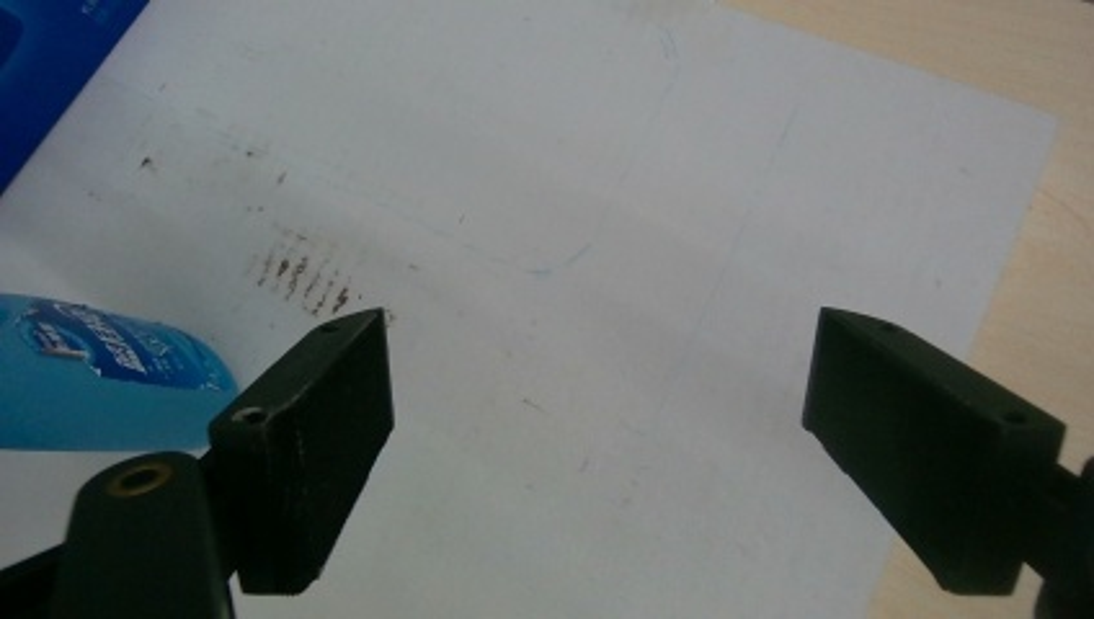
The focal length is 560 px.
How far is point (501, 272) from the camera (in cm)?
31.8
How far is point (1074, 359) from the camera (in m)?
0.278
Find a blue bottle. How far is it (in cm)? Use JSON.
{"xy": [91, 380], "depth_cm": 23.4}
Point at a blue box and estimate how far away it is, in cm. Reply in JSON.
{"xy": [52, 65], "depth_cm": 37.4}
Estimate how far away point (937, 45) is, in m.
0.330
